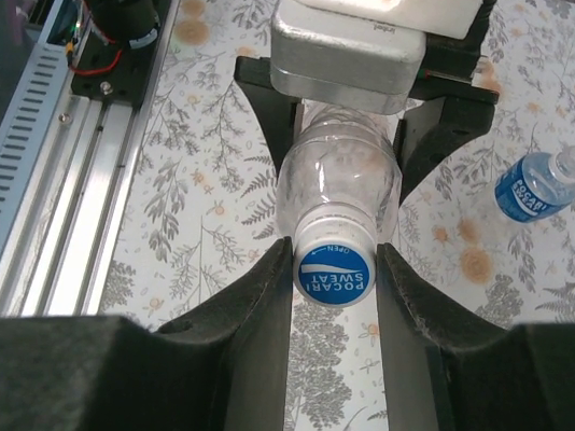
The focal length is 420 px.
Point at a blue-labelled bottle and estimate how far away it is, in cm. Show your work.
Position in the image: (533, 186)
Edges: (535, 151), (551, 214)
Apparent size = sqrt((551 - 535)**2 + (214 - 151)**2) = 65 px
Actual size ~ 6.2 cm
Depth = focal length * actual size / apparent size = 420 * 6.2 / 65 = 40.1 cm
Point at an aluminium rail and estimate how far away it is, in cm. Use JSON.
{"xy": [59, 179], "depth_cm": 40.8}
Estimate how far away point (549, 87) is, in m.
0.631
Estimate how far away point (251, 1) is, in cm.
55.2
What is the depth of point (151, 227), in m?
0.412
